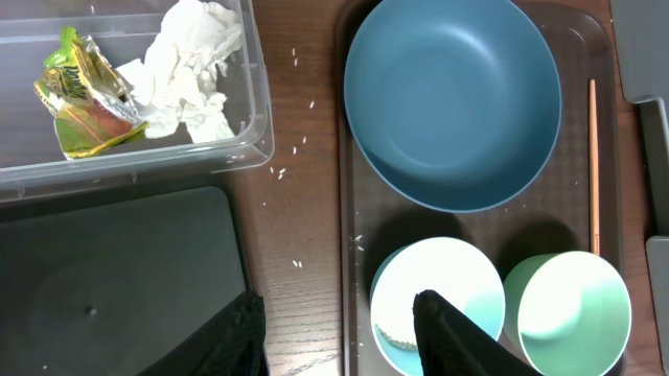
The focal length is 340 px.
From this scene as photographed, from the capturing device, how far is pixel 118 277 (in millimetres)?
279

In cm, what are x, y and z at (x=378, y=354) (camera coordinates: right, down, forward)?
(3.9, 15.5, 31.6)

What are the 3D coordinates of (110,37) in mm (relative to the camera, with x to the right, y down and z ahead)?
(-189, -126, 279)

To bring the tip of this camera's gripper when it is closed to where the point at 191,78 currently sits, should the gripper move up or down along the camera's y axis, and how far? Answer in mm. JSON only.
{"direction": "up", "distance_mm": 115}

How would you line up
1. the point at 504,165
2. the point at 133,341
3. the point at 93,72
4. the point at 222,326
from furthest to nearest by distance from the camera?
the point at 504,165 > the point at 133,341 > the point at 93,72 > the point at 222,326

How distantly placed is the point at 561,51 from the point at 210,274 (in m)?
0.421

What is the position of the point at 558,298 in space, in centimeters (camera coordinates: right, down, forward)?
(22.8, 11.3, 34.7)

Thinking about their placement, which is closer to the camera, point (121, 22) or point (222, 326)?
point (222, 326)

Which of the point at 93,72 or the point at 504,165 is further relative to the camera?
the point at 504,165

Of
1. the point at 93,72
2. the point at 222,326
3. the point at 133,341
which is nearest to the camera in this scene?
the point at 222,326

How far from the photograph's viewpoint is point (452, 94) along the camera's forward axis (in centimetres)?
33.5

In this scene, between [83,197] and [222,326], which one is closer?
[222,326]

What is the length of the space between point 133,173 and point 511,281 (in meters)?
0.356

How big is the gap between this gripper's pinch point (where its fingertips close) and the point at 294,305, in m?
0.226

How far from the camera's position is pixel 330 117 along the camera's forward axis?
0.318 m

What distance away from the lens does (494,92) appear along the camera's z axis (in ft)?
1.102

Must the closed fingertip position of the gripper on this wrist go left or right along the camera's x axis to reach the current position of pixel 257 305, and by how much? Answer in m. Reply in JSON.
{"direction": "left", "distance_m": 0.020}

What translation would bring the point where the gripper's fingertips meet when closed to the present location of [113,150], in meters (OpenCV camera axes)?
(-0.151, -0.059, 0.134)

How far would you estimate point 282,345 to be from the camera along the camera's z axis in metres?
0.303

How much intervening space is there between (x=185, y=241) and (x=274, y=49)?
0.620 feet

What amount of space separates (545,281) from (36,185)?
1.541ft

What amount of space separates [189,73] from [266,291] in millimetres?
190

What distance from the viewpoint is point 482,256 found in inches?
11.46

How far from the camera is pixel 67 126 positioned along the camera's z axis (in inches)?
8.85

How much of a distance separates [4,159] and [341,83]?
0.931 ft

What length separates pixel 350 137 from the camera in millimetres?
317

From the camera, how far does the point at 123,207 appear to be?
0.282 meters
